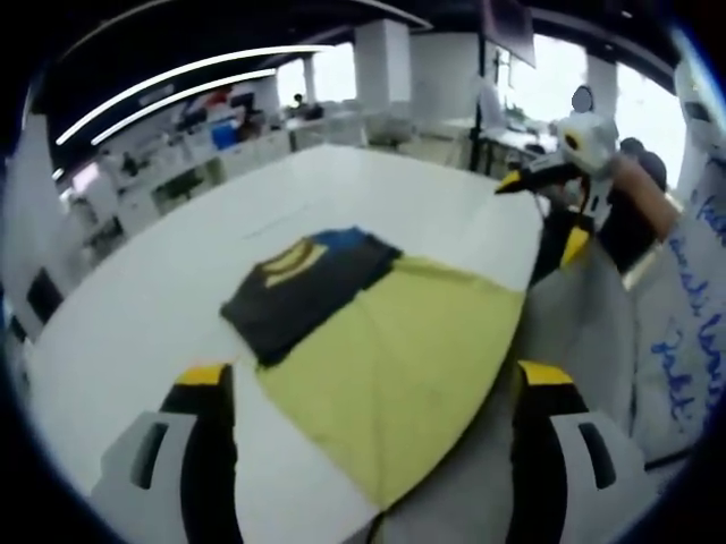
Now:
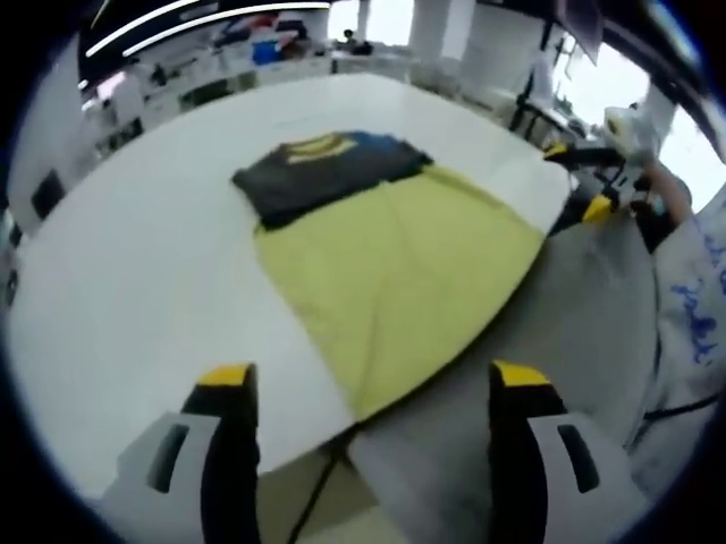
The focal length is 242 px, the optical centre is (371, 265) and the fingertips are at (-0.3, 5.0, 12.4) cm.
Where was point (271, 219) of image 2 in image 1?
[267, 356]
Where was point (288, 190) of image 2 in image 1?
[274, 322]
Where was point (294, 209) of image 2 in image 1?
[284, 345]
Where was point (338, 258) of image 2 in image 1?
[334, 385]
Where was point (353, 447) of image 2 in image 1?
[381, 534]
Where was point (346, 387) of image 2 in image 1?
[364, 483]
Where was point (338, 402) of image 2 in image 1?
[360, 499]
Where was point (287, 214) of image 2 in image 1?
[280, 351]
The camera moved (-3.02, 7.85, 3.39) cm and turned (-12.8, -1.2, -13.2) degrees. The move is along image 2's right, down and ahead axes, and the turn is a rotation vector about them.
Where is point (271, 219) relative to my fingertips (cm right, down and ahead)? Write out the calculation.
Match in image 1: (267, 356)
Lens distortion: too large to triangulate
Depth by eye ≈ 27.9 cm
Right of the camera ≈ -12.4 cm
Down from the camera ≈ -5.8 cm
From the fingertips = (right, down, depth) - fingertips = (-12.4, -5.8, 27.9) - (-0.3, 5.0, 12.4) = (-12.1, -10.8, 15.5) cm
Is that point where the fingertips would close? no
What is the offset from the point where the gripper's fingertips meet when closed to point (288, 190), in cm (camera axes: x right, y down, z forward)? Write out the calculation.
Match in image 1: (274, 322)
Lens distortion: too large to triangulate
Depth by eye ≈ 31.3 cm
Right of the camera ≈ -11.6 cm
Down from the camera ≈ -10.5 cm
From the fingertips = (right, down, depth) - fingertips = (-11.6, -10.5, 31.3) - (-0.3, 5.0, 12.4) = (-11.3, -15.5, 18.9) cm
Is that point where the fingertips would close? no
